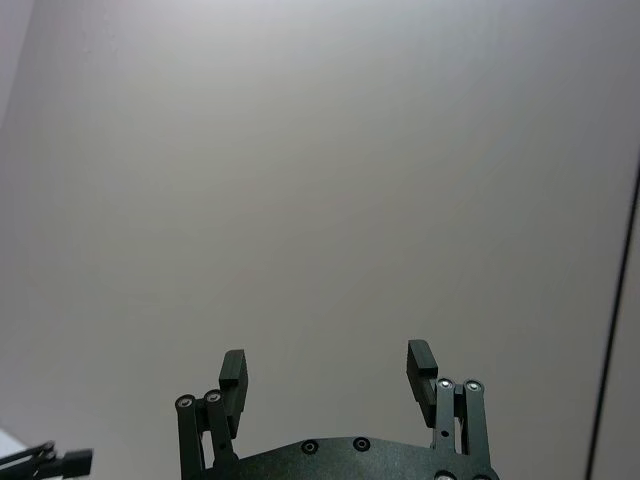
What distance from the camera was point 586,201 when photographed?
314 millimetres

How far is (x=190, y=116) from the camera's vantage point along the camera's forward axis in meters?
0.549

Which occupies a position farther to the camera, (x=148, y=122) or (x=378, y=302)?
(x=148, y=122)

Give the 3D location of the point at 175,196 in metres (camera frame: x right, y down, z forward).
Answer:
(-0.194, -0.060, 0.541)

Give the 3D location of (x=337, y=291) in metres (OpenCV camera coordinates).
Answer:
(0.021, 0.053, 0.406)

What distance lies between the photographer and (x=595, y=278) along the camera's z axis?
306 millimetres

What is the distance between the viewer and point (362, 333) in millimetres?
387

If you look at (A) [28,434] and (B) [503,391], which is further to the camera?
(A) [28,434]

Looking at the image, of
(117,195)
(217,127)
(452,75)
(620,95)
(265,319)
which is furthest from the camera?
(117,195)

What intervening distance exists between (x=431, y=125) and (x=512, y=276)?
0.160 m

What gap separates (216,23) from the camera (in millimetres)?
549

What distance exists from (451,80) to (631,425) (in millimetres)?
319

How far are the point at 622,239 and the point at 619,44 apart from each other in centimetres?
15.9

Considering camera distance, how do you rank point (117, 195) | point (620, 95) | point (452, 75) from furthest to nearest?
1. point (117, 195)
2. point (452, 75)
3. point (620, 95)

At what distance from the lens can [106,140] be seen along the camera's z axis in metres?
0.630

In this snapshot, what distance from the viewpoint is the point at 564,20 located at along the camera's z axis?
13.29 inches

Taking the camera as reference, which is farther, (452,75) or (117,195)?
(117,195)

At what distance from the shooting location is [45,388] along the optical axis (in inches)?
24.58

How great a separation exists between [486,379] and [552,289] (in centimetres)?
9.3

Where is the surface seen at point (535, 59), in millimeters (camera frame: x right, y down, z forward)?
(193, -160, 344)

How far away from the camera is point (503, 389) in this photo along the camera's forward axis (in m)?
0.325

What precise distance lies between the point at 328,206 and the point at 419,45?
188 mm

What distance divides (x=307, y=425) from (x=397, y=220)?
0.228 metres
